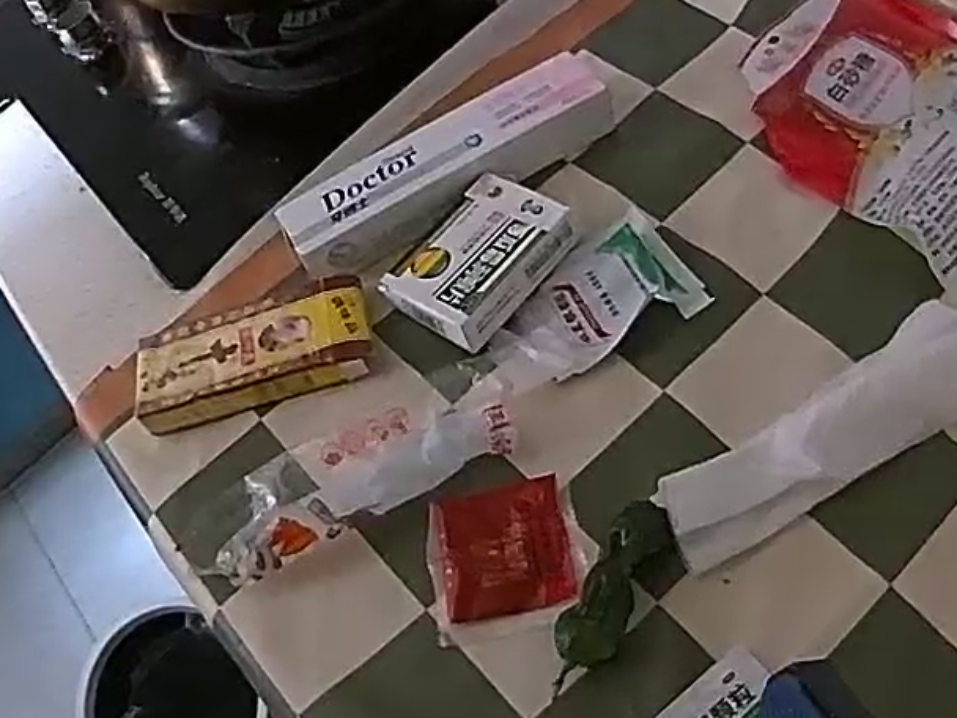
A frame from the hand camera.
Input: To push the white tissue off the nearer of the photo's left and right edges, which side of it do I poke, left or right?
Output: left
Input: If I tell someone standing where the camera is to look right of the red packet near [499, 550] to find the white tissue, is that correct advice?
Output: yes
